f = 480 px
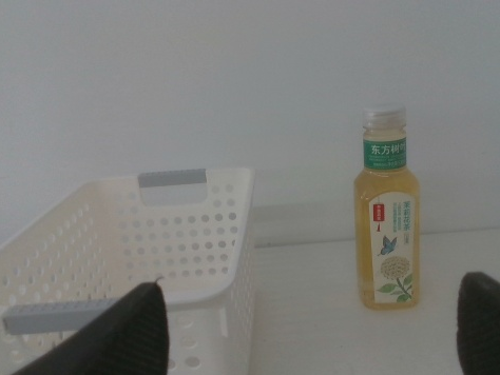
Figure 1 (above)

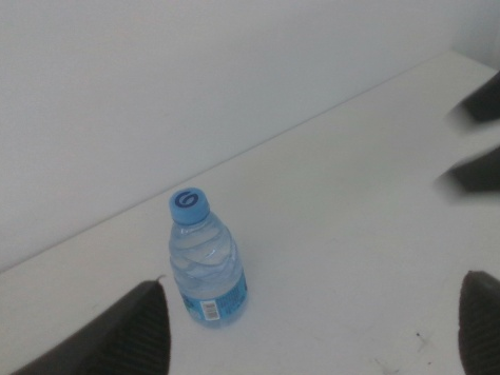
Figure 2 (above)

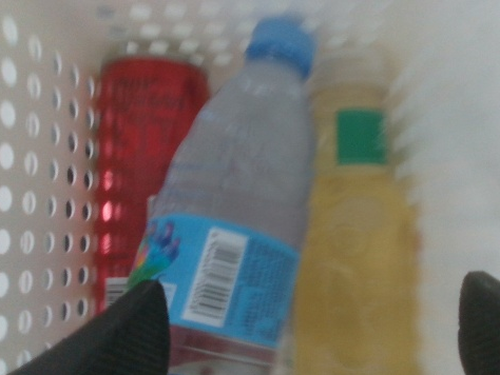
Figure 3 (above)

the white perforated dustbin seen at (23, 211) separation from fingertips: 5.9 in
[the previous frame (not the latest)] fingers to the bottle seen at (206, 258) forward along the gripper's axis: 10.7 in
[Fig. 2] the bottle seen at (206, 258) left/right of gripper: left
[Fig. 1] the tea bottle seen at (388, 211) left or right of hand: right
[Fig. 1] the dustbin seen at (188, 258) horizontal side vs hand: left
